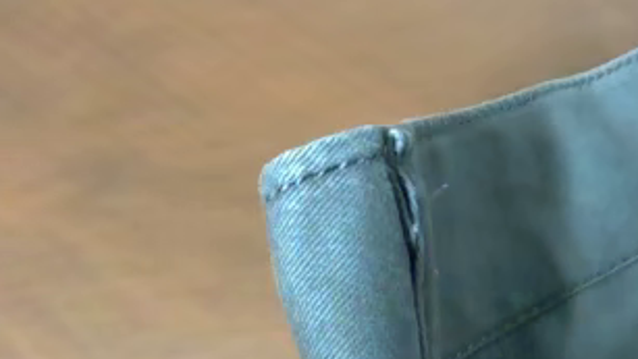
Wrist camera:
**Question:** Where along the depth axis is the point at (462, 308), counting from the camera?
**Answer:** In this image, the depth of the point at (462, 308) is roughly 16.3 cm.

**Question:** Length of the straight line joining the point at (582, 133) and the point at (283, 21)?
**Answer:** The point at (582, 133) and the point at (283, 21) sit about 9.5 cm from each other.

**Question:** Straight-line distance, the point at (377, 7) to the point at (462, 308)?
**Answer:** A string stretched from the point at (377, 7) to the point at (462, 308) would measure 9.4 cm.

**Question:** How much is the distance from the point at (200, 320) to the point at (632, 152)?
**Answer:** The Euclidean distance from the point at (200, 320) to the point at (632, 152) measures 12.3 cm.

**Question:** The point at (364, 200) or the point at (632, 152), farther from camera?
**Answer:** As for the point at (364, 200) and the point at (632, 152), the farther away is the point at (632, 152).

